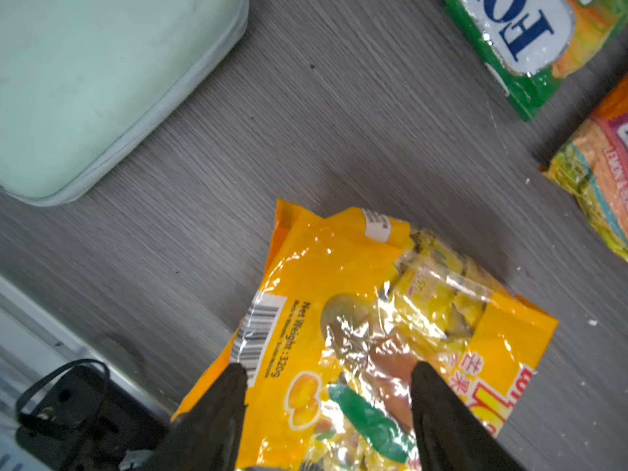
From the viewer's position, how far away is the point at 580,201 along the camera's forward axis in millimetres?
172

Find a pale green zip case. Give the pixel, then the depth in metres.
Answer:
[67,82], 0.139 metres

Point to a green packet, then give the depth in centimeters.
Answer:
(521,39), 14.4 centimeters

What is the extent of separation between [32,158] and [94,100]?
0.05m

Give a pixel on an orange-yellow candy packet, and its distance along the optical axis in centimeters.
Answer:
(348,276), 13.5 centimeters

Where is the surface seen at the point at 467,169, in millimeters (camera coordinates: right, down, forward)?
(105, -42, 184)

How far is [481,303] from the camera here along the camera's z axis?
13.8 cm

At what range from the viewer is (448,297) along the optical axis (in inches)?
5.44

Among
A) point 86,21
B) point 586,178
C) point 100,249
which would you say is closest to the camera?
point 86,21

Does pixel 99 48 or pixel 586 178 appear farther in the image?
pixel 586 178

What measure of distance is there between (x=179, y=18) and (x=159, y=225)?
0.382 ft

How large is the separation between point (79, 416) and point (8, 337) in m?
0.07

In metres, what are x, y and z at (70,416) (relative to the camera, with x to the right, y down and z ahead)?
(-0.167, 0.116, 0.202)

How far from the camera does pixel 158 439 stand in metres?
0.22

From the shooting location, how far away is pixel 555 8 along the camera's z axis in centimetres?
13.4

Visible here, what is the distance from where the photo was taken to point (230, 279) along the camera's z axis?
199 mm

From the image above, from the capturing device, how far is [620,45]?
16.9 cm

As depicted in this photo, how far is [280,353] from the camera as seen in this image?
13.9cm

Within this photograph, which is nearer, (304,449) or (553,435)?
(304,449)

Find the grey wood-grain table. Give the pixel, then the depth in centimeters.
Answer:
(348, 125), 18.0 centimeters

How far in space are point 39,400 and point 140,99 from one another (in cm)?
20.1
